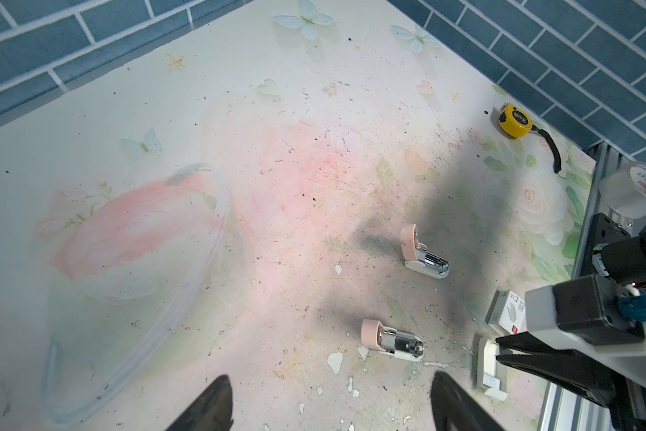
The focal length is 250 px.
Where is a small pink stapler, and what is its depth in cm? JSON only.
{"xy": [422, 261], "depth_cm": 32.3}
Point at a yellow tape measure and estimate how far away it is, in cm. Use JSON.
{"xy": [514, 120], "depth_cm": 46.0}
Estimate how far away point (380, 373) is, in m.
0.288
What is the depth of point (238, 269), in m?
0.293
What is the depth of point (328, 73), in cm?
43.7
